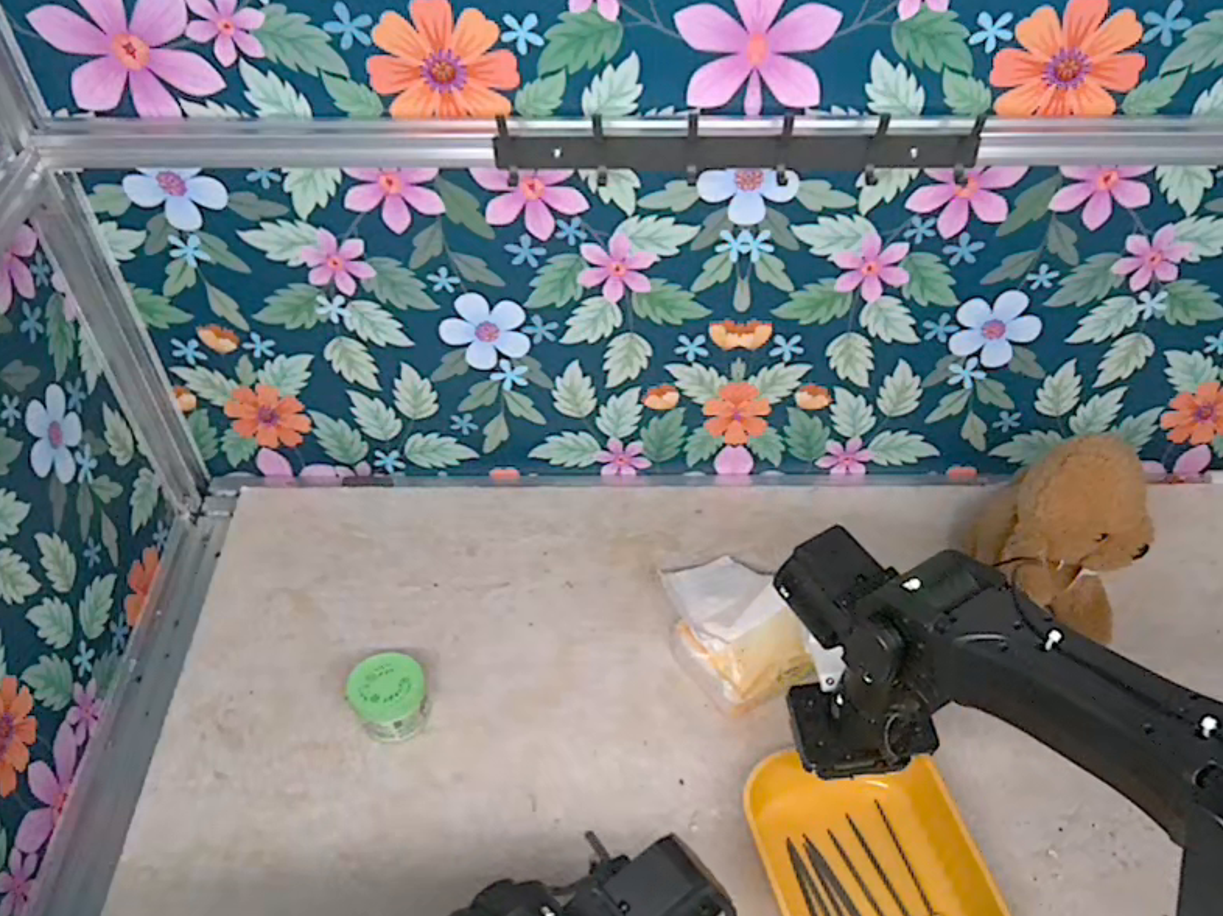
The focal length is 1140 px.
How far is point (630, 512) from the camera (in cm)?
121.3
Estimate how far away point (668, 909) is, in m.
0.663
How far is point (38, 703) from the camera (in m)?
1.009
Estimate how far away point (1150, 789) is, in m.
0.554
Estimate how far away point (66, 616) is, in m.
1.053
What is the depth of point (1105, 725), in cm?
57.1
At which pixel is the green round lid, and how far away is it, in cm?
(388, 691), 100.5 cm
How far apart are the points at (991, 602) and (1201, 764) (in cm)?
16.0
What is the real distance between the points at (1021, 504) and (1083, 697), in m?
0.442
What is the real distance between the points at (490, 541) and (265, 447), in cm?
28.0
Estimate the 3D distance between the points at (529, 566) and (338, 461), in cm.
26.6
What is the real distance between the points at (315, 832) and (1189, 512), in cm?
94.1
